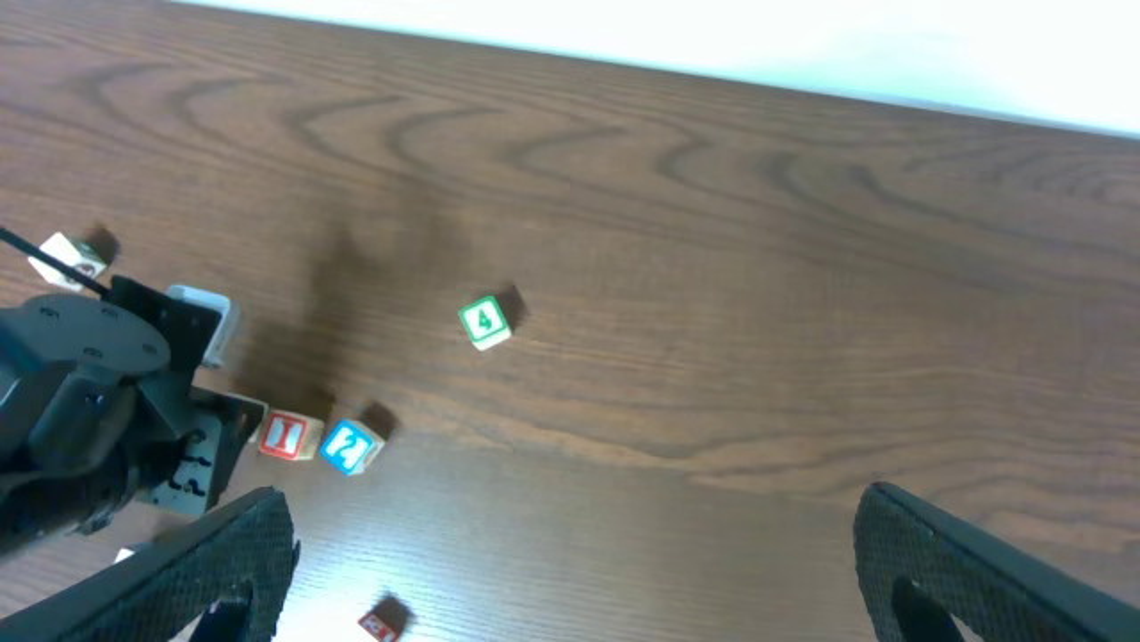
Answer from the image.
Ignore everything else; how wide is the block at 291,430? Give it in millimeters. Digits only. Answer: 42
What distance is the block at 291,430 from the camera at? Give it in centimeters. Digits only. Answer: 43
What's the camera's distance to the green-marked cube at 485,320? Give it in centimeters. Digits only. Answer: 44
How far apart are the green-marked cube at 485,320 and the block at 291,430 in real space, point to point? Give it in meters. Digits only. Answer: 0.16
